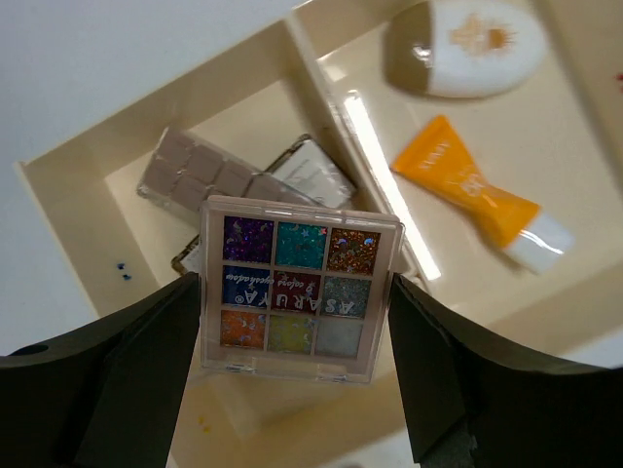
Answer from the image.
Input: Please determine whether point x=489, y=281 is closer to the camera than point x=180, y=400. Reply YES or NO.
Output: NO.
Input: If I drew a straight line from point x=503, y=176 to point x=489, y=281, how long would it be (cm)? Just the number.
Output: 7.1
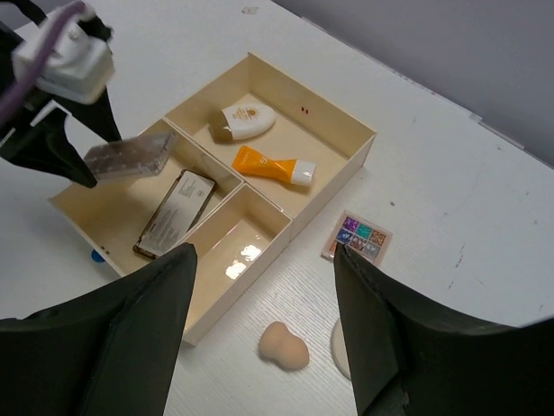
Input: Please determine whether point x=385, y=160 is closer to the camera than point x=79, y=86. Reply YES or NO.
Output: NO.
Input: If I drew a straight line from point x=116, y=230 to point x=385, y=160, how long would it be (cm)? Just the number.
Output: 38.3
